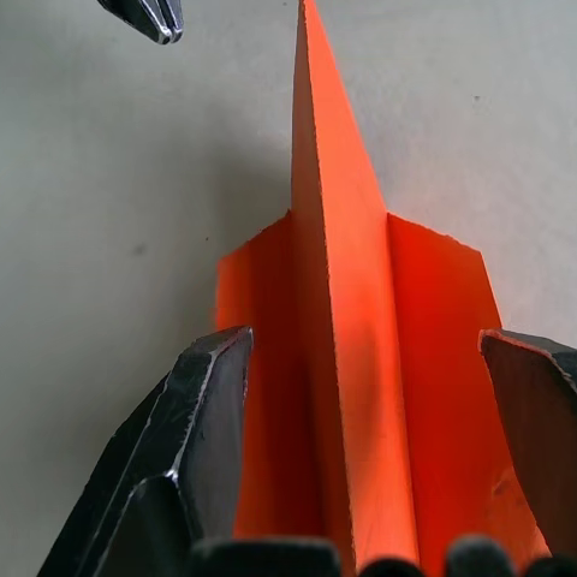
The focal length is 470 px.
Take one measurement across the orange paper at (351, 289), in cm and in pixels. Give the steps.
True span ~ 8.1 cm
Opposite edges: (216, 307), (484, 272)
Apparent span = sqrt((484 - 216)**2 + (307 - 272)**2) = 270 px
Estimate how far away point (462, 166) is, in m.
0.166
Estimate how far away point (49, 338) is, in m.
0.146
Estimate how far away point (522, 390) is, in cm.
8.5
